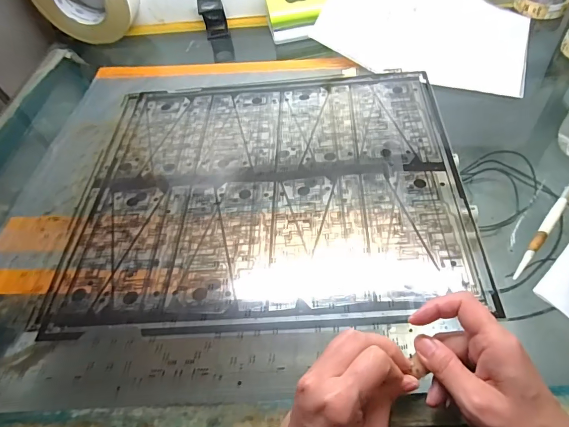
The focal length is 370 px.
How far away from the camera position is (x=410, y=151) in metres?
0.429

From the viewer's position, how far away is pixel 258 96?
20.97 inches

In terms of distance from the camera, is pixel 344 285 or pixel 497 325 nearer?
pixel 497 325

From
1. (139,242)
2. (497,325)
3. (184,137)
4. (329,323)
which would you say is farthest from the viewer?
(184,137)

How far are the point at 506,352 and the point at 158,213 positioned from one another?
0.356 metres

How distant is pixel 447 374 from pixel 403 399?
0.053m

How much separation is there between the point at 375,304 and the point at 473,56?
0.420 meters

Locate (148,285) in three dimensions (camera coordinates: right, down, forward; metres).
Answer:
(-0.129, 0.069, 0.376)

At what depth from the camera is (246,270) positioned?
1.208 ft

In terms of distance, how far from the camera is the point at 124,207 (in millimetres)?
442

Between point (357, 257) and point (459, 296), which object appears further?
point (357, 257)

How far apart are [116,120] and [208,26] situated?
256mm

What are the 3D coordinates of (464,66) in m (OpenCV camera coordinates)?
(0.262, -0.213, 0.512)

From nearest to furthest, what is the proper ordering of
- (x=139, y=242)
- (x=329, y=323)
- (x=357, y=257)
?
(x=329, y=323) → (x=357, y=257) → (x=139, y=242)

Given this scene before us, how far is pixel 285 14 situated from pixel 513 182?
45.5cm

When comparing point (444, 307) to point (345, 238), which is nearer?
point (444, 307)

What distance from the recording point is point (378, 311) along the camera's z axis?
321 millimetres

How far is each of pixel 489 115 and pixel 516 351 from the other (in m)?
0.601

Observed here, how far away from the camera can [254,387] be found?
308mm

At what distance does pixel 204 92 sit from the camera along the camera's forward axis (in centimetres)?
55.7

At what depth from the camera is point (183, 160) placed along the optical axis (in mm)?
474

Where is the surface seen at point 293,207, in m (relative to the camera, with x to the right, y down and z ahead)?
(0.012, -0.007, 0.404)

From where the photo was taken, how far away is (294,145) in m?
0.463
